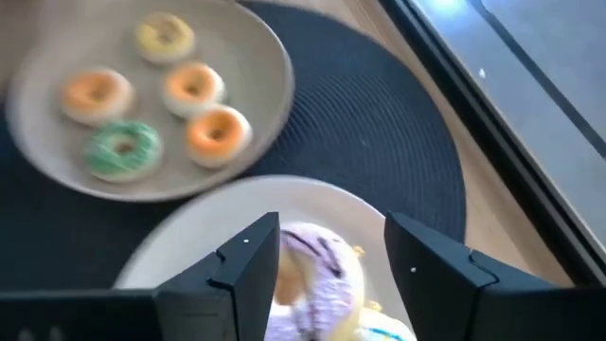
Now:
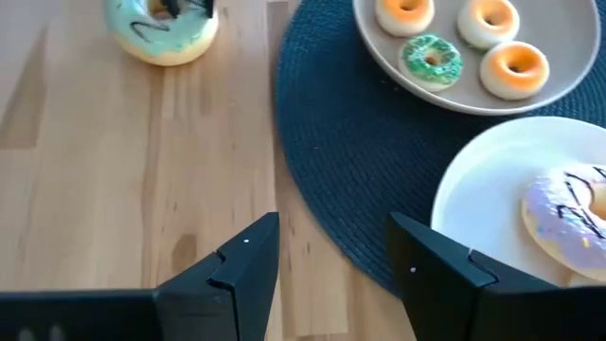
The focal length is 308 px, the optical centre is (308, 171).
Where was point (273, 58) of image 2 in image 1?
out of view
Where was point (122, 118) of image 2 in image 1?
out of view
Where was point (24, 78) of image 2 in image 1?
out of view
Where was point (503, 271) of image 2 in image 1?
on the gripper
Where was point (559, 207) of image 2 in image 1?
hidden
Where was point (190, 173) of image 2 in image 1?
out of view
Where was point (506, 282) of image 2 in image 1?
on the gripper
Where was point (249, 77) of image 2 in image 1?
out of view
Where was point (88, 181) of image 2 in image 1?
out of view
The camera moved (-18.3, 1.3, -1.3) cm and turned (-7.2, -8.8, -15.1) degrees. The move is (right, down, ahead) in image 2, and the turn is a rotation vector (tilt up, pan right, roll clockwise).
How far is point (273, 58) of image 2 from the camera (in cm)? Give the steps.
Same point in image 1: out of view, so can't triangulate
Estimated depth: about 26.6 cm
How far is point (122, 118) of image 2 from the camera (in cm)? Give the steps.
Same point in image 1: out of view, so can't triangulate
Estimated depth: about 24.5 cm
